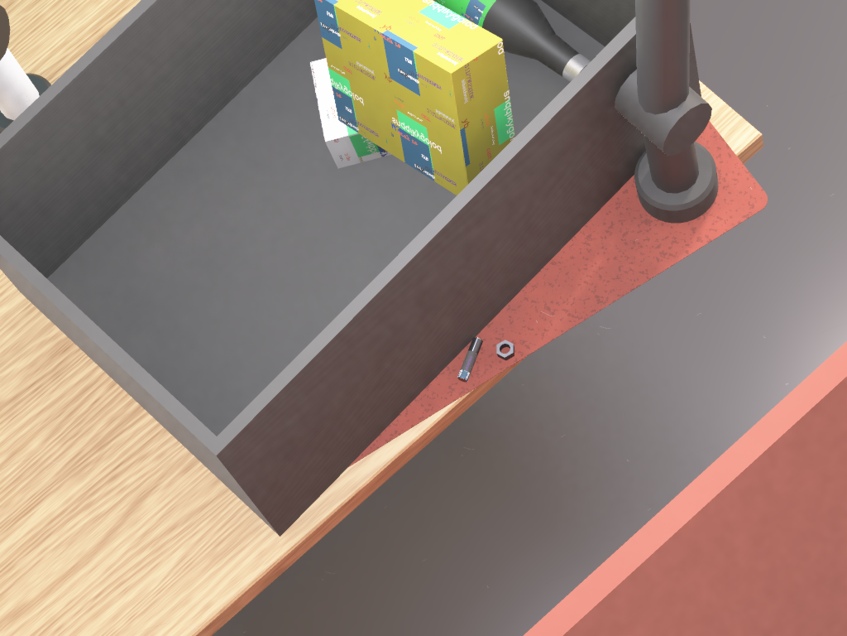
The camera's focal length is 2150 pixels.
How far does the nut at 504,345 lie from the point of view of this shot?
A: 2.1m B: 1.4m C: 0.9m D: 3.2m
A: 2.1m
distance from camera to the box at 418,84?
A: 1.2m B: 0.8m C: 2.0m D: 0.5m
C: 2.0m
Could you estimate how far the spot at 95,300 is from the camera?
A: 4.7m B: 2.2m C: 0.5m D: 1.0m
B: 2.2m
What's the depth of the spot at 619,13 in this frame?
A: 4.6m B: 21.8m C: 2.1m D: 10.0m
C: 2.1m
